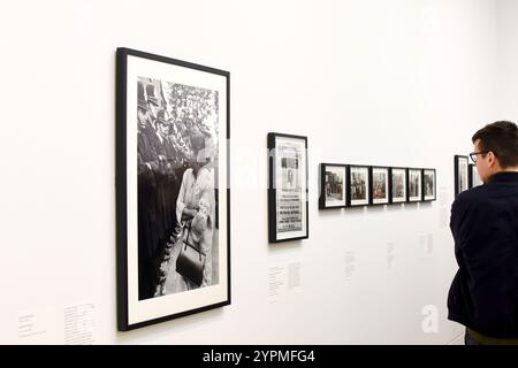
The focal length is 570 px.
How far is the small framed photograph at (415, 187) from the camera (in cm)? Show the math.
Opposite edges: (414, 168), (414, 202)
Actual span ≈ 25.2 cm
Span in pixels = 202 - 168 = 34 px
Depth = focal length * actual span / span in pixels = 570 * 25.2 / 34 = 422.5 cm
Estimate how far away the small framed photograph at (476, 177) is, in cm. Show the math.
Opposite edges: (472, 163), (474, 187)
Actual span ≈ 22.6 cm
Span in pixels = sqrt((474 - 472)^2 + (187 - 163)^2) = 24 px
Depth = focal length * actual span / span in pixels = 570 * 22.6 / 24 = 536.8 cm
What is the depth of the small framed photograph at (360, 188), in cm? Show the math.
Opposite edges: (359, 165), (358, 206)
Actual span ≈ 25.0 cm
Span in pixels = sqrt((359 - 358)^2 + (206 - 165)^2) = 41 px
Depth = focal length * actual span / span in pixels = 570 * 25.0 / 41 = 347.6 cm
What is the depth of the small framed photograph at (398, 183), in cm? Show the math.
Opposite edges: (398, 167), (398, 203)
Actual span ≈ 24.7 cm
Span in pixels = 203 - 167 = 36 px
Depth = focal length * actual span / span in pixels = 570 * 24.7 / 36 = 391.1 cm
